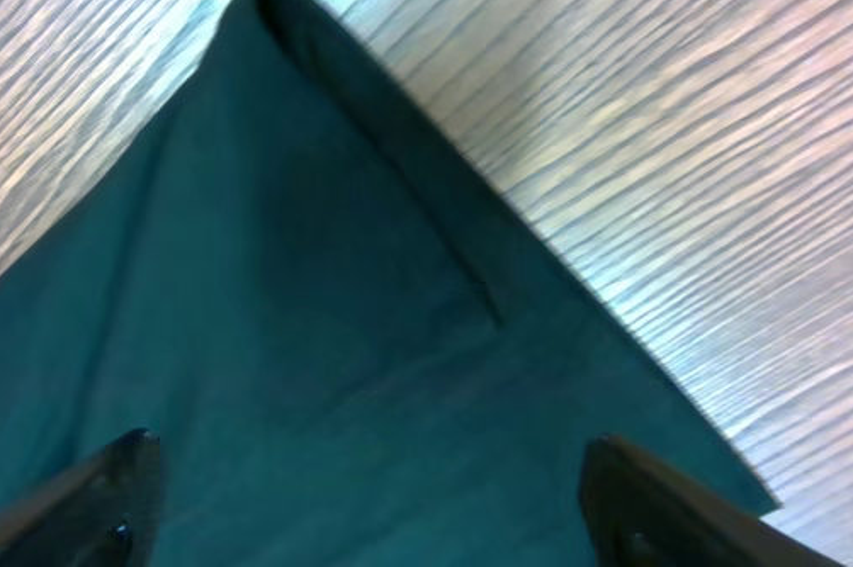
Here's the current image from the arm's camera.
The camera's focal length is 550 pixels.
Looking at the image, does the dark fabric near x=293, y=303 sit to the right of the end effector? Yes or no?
no

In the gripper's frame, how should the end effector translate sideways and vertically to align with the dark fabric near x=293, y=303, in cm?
3.4 cm to the left, then 4.2 cm down

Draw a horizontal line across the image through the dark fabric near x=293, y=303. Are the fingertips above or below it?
below

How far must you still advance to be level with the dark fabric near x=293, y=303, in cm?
13.0 cm

